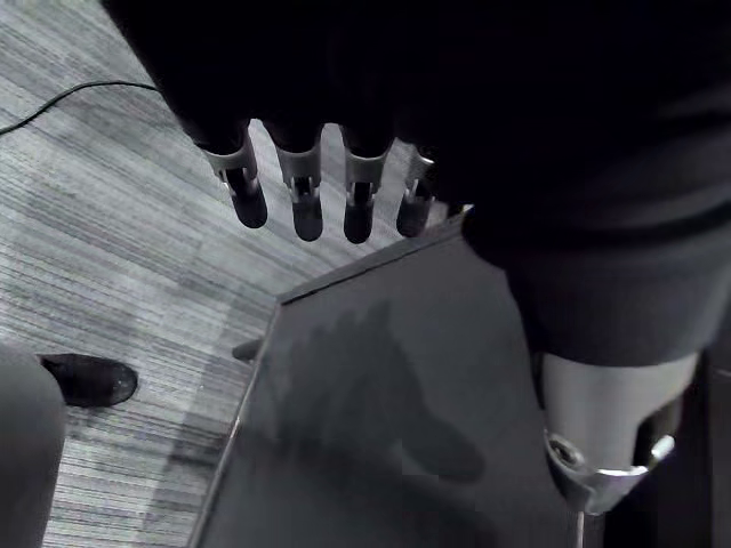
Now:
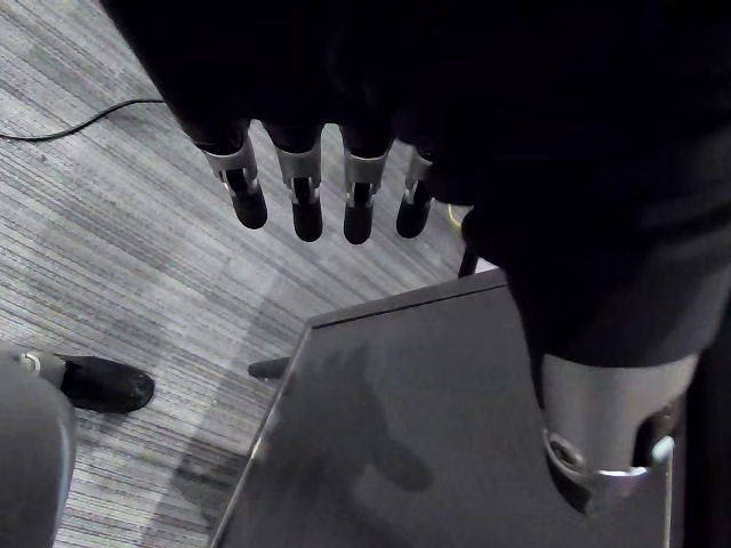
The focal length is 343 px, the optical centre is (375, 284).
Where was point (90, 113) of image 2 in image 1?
[38, 103]
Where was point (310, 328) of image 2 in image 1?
[279, 304]
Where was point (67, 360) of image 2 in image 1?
[45, 359]
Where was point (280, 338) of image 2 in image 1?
[262, 319]
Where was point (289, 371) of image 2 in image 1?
[263, 348]
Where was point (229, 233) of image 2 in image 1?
[197, 216]
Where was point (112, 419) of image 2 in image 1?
[98, 413]
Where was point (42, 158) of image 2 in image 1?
out of view
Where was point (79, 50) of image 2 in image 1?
[20, 38]
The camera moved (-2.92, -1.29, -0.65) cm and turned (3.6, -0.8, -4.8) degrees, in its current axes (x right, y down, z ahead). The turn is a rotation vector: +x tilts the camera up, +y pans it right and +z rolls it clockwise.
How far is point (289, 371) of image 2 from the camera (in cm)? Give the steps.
Same point in image 1: (263, 348)
Lens distortion: small
Corrected for the turn = (263, 348) rotated by (-3.6, 0.8, 4.8) degrees = (261, 361)
Parallax in x = 261 − 289 = -28 px
Pixels from centre = 261 − 375 = -114 px
Depth = (focal length × move right − pixels from centre × move ahead) ÷ parallax = (343 × (-2.92) − (-114) × (-0.65)) ÷ (-28) = (-1001.56 − 74.1) ÷ (-28) = -1075.66 ÷ (-28) = 38.4 cm
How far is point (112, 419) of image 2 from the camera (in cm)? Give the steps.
Same point in image 1: (98, 413)
Lens distortion: small
Corrected for the turn = (98, 413) rotated by (-3.6, 0.8, 4.8) degrees = (89, 413)
Parallax in x = 89 − 112 = -23 px
Pixels from centre = 89 − 375 = -286 px
Depth = (focal length × move right − pixels from centre × move ahead) ÷ parallax = (343 × (-2.92) − (-286) × (-0.65)) ÷ (-23) = (-1001.56 − 185.9) ÷ (-23) = -1187.46 ÷ (-23) = 51.6 cm
